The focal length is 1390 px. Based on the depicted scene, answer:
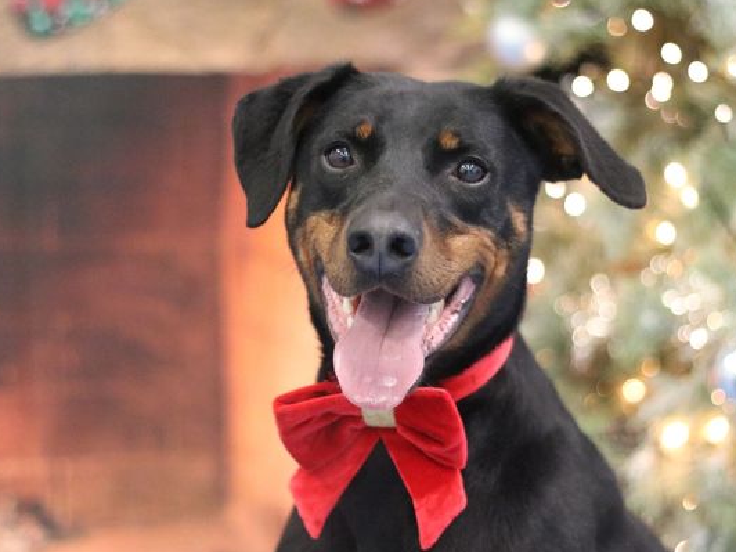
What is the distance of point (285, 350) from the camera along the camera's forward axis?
3.60 meters

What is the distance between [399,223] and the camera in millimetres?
1569

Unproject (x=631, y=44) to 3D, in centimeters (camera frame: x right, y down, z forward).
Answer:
(56, -49, 294)

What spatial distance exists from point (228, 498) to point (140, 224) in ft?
2.45

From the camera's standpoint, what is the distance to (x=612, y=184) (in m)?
1.73

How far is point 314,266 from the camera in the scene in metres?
1.75

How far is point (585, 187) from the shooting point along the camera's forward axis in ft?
9.78

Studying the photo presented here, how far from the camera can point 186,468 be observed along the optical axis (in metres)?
3.62

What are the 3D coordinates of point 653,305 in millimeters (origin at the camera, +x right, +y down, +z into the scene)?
(564, 57, 2748)

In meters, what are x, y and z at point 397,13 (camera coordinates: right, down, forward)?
(0.07, -0.66, 3.48)

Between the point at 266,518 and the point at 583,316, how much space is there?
45.2 inches

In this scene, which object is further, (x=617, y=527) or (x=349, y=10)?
(x=349, y=10)

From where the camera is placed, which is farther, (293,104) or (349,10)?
(349,10)

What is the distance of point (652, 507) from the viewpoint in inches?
109

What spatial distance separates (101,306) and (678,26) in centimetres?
158

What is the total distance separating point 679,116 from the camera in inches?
115

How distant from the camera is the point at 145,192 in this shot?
3524 millimetres

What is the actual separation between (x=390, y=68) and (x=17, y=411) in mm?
1269

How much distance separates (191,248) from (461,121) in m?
1.91

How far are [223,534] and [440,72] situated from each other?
4.30 feet

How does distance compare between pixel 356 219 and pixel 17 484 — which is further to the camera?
pixel 17 484
